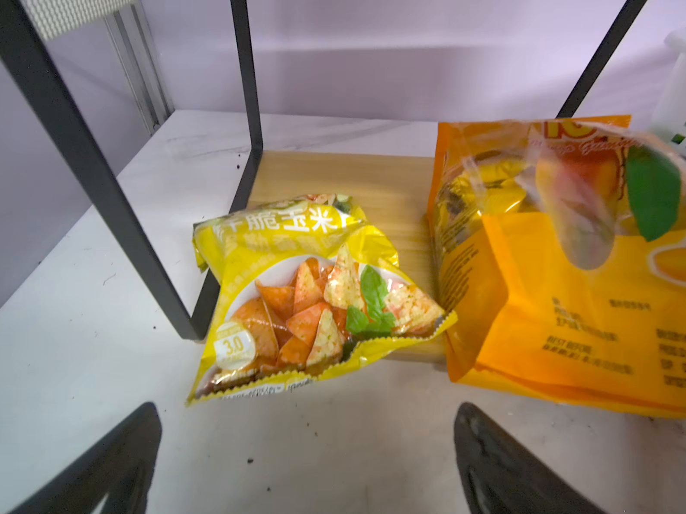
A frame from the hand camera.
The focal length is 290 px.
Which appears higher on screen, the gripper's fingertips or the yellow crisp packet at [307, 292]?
The yellow crisp packet at [307, 292].
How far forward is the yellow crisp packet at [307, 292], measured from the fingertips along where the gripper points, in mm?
53 millimetres.
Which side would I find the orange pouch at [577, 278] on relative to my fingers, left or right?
Right.
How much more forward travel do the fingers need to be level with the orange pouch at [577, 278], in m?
0.045 metres.
